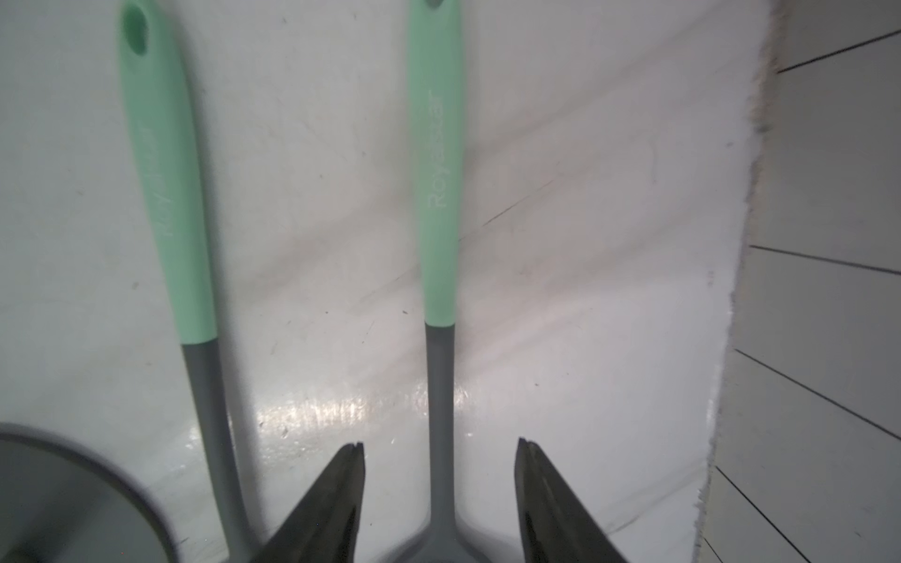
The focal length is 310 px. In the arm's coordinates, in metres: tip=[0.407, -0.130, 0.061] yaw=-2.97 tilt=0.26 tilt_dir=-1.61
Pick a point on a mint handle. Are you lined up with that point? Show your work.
Mint handle: pixel (151, 73)
Where the gripper would land: (435, 388)
Error right in the image ≈ -0.092 m
Error up in the image ≈ 0.109 m
Image right, in the arm's axes = (cos(yaw), sin(yaw)) = (cos(-2.97), sin(-2.97)) = (-0.985, -0.171)
Image up, in the arm's axes = (-sin(yaw), cos(yaw)) = (0.171, -0.985)
Move = error right × image right + error up × image up = -0.092 × (-0.985, -0.171) + 0.109 × (0.171, -0.985) = (0.109, -0.092) m
Target = tip + move = (0.407, -0.130) + (0.109, -0.092) = (0.516, -0.222) m
Length of the move = √(0.109² + (-0.092)²) = 0.143 m
Lined up (within 0.02 m)? 0.143 ≥ 0.02, so no
